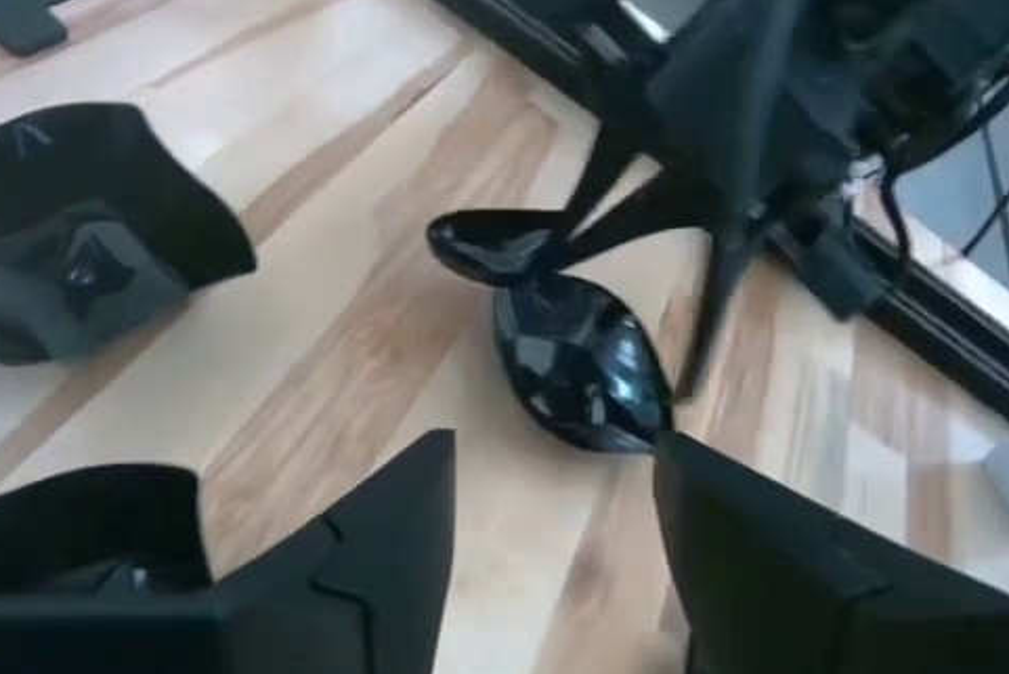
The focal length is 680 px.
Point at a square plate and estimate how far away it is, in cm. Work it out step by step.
Location: (53, 225)
Endpoints: (8, 123), (117, 334)
Size in the image = √((117 − 8)² + (334 − 123)²) = 237 px
True size ≈ 7.8 cm
Depth = focal length × true size / size in the image = 680 × 7.8 / 237 = 22.4 cm
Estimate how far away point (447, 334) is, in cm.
30.5
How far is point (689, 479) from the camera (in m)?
0.090
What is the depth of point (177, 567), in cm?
19.9
